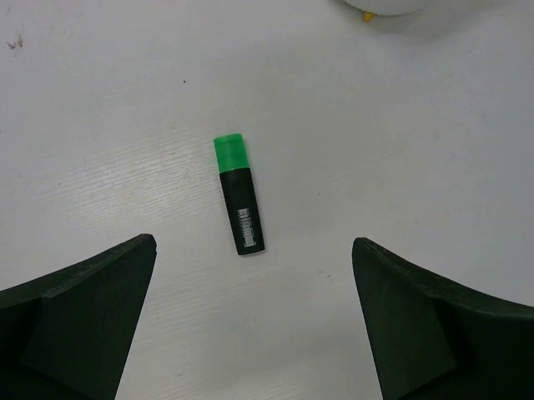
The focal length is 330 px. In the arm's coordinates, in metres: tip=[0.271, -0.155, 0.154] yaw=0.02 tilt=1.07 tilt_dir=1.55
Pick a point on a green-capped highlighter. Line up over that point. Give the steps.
Green-capped highlighter: pixel (232, 160)
Spot straight below the gripper: (246, 254)
Gap right in the image ≈ -0.014 m
Gap up in the image ≈ 0.079 m
Image right, in the arm's axes = (cos(yaw), sin(yaw)) = (cos(0.02), sin(0.02)) = (1.000, 0.020)
Image up, in the arm's axes = (-sin(yaw), cos(yaw)) = (-0.020, 1.000)
Move = gap right * image right + gap up * image up = -0.014 * (1.000, 0.020) + 0.079 * (-0.020, 1.000) = (-0.016, 0.079) m
Goal = tip + move = (0.271, -0.155) + (-0.016, 0.079) = (0.255, -0.076) m
Length of the move = sqrt((-0.016)^2 + 0.079^2) = 0.081 m
Already lined up (within 0.02 m)? 0.081 >= 0.02, so no
